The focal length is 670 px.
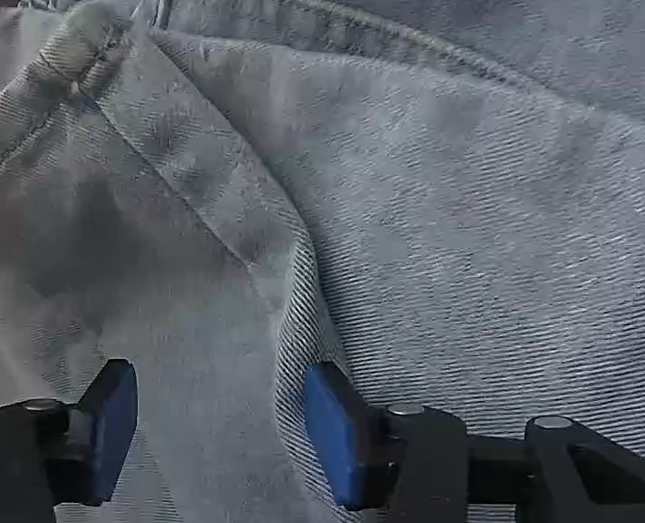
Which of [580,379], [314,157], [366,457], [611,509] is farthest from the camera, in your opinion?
[314,157]

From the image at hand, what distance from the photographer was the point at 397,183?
169mm

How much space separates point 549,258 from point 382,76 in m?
0.066

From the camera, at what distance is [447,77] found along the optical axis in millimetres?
172

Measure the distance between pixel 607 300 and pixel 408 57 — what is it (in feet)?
0.283

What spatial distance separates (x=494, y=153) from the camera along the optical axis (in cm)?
16.1

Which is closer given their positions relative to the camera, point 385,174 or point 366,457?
point 366,457

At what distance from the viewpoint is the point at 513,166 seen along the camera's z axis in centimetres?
15.9

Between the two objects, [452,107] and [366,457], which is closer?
[366,457]

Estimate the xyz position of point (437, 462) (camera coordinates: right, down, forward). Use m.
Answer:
(0.016, 0.027, 0.087)

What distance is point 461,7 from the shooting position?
0.174 m

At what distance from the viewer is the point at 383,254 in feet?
0.547

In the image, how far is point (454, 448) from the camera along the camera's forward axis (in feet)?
0.300

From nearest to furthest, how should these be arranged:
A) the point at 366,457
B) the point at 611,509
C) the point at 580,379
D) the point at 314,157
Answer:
the point at 611,509, the point at 366,457, the point at 580,379, the point at 314,157

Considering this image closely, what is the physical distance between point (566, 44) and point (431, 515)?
128 mm

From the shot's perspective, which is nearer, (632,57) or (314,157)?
(632,57)

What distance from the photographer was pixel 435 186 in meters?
0.167

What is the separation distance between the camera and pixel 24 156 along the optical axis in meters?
0.189

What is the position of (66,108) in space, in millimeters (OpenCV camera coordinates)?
(-74, -44, 182)

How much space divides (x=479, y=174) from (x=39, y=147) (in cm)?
12.7

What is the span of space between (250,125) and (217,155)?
0.054 ft

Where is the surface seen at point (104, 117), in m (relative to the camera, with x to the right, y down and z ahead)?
(-0.062, -0.041, 0.181)

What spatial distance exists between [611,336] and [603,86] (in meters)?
0.060
